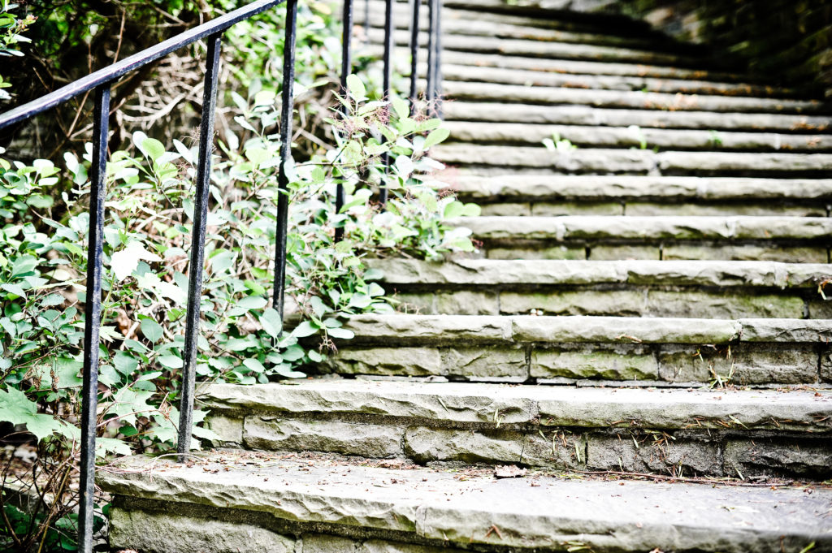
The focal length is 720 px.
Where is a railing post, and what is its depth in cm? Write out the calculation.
Pixel: (197, 243)
Edges: (180, 459), (217, 33)
Size in the image = √((217 - 180)² + (459 - 33)²) = 428 px
Actual size ≈ 89.2 cm
Distance = focal length · actual size / size in the image = 720 · 89.2 / 428 = 150.1 cm
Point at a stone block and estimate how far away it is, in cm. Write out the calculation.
Pixel: (738, 365)
Edges: (659, 363), (816, 365)
Size in the image = √((816 - 659)² + (365 - 363)²) = 157 px
Actual size ≈ 37.5 cm
Distance = focal length · actual size / size in the image = 720 · 37.5 / 157 = 172.0 cm
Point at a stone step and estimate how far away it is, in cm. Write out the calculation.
Pixel: (609, 83)
Edges: (419, 70), (799, 93)
Size in the image = √((799 - 419)² + (93 - 70)²) = 381 px
Actual size ≈ 168.1 cm
Distance = focal length · actual size / size in the image = 720 · 168.1 / 381 = 317.7 cm
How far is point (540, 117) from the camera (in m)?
2.809
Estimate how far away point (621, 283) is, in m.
1.942
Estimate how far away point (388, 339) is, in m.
1.777
